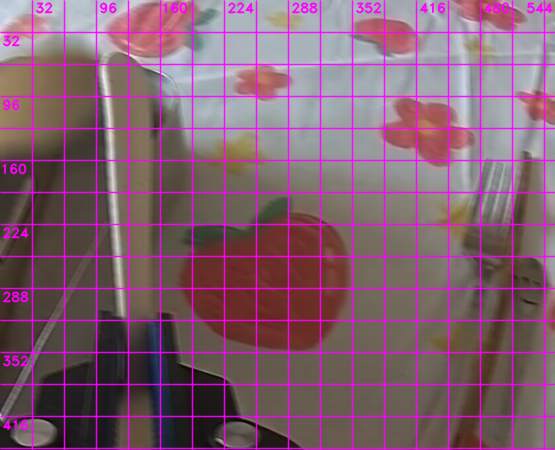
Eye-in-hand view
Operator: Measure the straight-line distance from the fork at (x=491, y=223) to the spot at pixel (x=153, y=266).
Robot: I'd say 17.9 cm.
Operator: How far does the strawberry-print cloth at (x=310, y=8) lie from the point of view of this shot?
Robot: Looks like 39.3 cm.
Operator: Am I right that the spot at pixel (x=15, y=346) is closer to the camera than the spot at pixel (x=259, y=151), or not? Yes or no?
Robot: Yes
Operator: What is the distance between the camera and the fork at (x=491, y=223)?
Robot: Close to 27.3 cm.
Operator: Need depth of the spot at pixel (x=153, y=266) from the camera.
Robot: Close to 25.1 cm.
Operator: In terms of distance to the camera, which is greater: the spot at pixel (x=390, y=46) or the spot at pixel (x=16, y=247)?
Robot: It's the spot at pixel (x=390, y=46).
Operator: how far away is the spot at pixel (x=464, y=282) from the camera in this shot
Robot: Close to 25.2 cm.
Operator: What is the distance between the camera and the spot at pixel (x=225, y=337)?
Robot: Roughly 23.1 cm from the viewpoint.
